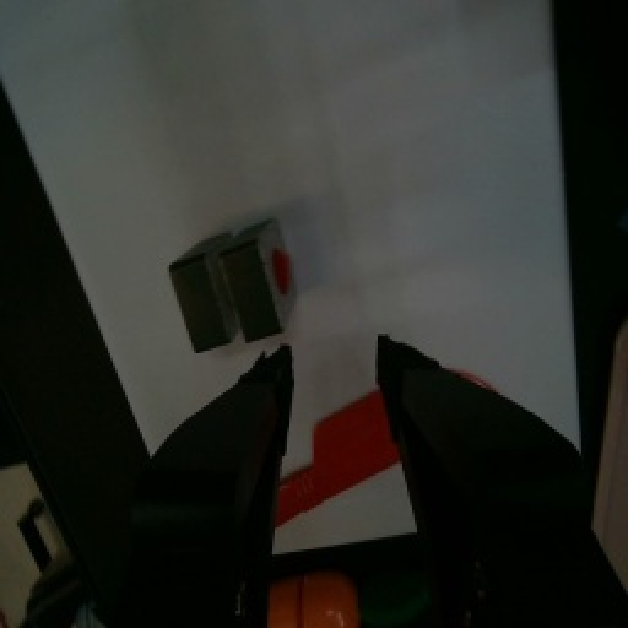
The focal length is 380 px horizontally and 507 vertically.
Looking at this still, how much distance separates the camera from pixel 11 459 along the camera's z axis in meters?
0.286

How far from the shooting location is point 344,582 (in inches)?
10.19

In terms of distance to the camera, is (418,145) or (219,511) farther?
(418,145)

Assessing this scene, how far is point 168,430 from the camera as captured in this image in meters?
0.257

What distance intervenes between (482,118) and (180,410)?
21.5 cm

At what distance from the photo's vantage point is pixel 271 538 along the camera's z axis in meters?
0.108

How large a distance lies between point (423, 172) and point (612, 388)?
0.135 metres

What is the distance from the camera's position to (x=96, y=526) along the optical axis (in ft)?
0.968

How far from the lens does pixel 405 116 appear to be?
18.2cm

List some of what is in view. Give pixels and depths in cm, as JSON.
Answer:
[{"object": "board", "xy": [393, 148], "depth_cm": 18.7}, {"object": "red knife", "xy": [371, 447], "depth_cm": 23.6}]

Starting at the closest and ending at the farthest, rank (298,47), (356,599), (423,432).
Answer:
1. (423,432)
2. (298,47)
3. (356,599)

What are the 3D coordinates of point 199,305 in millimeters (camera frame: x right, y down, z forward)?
(-57, -4, 186)

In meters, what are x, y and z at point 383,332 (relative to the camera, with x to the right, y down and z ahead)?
(0.038, 0.007, 0.215)

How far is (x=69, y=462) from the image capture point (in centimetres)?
27.9

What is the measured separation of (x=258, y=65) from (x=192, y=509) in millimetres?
163

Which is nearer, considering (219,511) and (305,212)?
(219,511)

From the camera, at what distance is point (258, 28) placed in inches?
7.06

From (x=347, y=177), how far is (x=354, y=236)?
23 millimetres
